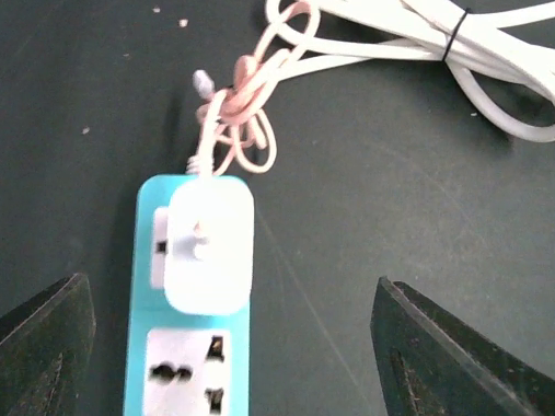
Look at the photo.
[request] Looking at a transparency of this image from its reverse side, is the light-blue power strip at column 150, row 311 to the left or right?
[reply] right
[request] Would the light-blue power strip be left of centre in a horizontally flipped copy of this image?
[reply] no
